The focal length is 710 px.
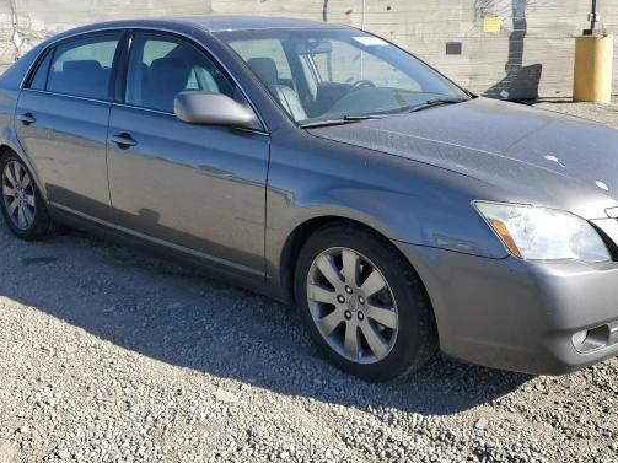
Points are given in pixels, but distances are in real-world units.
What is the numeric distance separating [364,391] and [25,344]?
1.82 metres

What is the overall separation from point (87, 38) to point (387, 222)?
2.87 m

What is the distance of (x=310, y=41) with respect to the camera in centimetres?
413

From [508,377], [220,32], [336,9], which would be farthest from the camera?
[336,9]

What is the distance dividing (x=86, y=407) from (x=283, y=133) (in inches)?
59.8

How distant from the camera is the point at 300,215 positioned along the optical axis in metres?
3.25

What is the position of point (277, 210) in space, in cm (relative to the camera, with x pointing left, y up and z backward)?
(15, 10, -335)

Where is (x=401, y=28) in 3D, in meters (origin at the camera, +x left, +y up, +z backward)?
(-1.68, 3.70, -12.81)

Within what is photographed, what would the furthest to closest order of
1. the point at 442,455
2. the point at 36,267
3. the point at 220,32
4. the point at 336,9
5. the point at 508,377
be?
the point at 336,9, the point at 36,267, the point at 220,32, the point at 508,377, the point at 442,455

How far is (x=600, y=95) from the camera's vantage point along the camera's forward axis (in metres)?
12.4

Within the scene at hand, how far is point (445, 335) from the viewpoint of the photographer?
289 centimetres

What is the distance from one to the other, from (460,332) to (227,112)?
152 cm

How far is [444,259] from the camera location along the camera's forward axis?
2791 mm

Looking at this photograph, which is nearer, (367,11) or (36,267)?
(36,267)

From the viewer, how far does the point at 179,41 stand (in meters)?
4.02

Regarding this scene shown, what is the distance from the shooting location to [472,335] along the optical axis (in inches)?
111

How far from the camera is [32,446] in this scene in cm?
289

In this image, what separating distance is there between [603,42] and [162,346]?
1101 cm

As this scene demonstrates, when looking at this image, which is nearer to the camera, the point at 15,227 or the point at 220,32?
the point at 220,32

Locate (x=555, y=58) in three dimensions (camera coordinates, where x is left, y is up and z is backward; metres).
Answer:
(-4.68, 3.28, -13.23)

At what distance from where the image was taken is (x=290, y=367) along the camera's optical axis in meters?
3.40

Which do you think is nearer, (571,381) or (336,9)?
(571,381)

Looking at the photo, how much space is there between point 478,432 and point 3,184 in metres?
4.16
